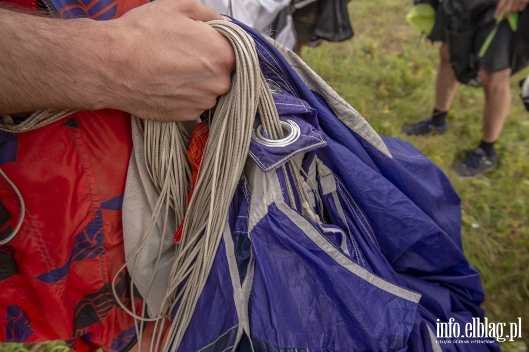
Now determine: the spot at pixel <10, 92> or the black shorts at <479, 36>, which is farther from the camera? black shorts at <479, 36>
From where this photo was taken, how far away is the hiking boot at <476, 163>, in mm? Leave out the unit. 2283
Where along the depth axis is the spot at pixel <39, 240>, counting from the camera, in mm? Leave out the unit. 995
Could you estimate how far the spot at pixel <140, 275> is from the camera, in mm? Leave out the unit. 1075
